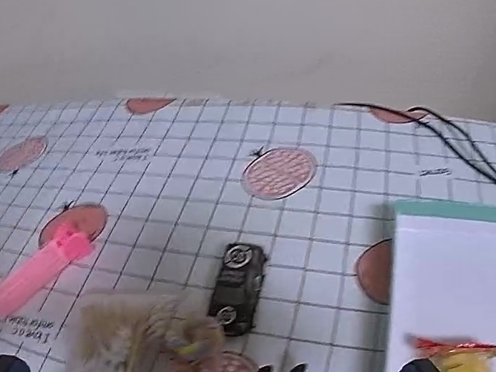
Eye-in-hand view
Query: If this photo were turned upside down, would the black toy car at (236, 292) show up to the left or right of the snack packet at (462, 363)?
Result: right
Query: Camera's view: is rightward or leftward the way to push the black toy car at (236, 292) so it ends up touching the snack packet at (462, 363)?
Result: rightward
